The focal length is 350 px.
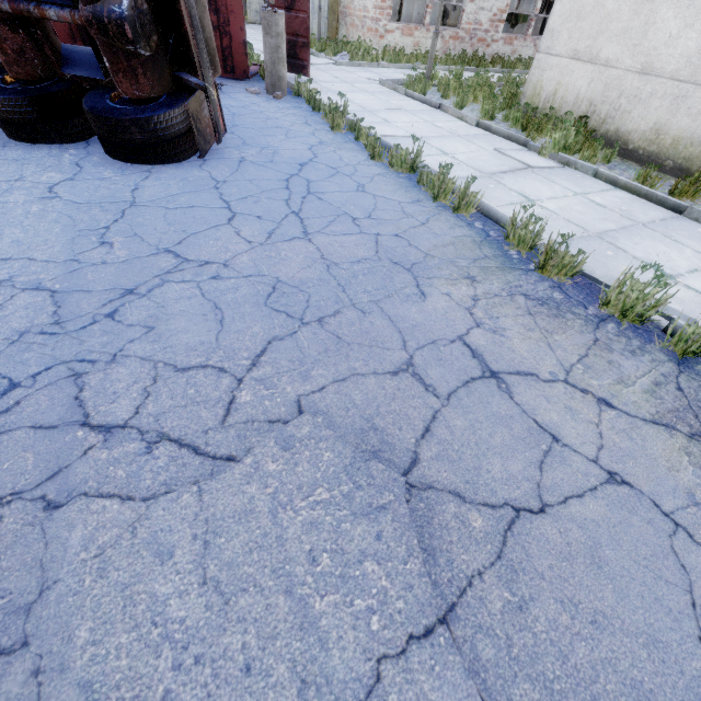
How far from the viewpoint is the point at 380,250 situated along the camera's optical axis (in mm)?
3613

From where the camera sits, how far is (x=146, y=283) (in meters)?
2.89

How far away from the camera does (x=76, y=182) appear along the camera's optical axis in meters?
4.07

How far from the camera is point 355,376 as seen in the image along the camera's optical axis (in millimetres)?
2391

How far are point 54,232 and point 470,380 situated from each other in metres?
3.94

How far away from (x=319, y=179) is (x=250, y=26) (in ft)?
73.1

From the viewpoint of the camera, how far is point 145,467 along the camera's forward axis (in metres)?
1.83

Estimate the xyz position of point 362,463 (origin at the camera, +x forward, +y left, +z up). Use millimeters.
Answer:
(1835, -60, -593)

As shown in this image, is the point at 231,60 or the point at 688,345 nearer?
the point at 688,345

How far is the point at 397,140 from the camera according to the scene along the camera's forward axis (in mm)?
6469

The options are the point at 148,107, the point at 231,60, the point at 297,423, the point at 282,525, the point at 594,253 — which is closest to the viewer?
the point at 282,525

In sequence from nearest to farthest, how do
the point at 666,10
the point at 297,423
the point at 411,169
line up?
the point at 297,423
the point at 411,169
the point at 666,10

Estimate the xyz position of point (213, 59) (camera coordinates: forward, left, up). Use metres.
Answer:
(4.75, 1.86, 3.94)

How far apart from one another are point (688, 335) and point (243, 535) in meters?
3.53

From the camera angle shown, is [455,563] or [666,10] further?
[666,10]

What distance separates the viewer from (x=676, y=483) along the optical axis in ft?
6.70

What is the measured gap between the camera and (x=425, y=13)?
1504 centimetres

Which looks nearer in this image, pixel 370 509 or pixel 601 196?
pixel 370 509

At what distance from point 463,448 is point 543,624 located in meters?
0.84

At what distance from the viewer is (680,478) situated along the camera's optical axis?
6.79 feet

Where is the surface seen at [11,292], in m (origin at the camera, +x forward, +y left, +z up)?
(2.66, 2.57, 0.44)

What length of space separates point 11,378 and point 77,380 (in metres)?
0.38

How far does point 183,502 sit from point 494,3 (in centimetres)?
2297
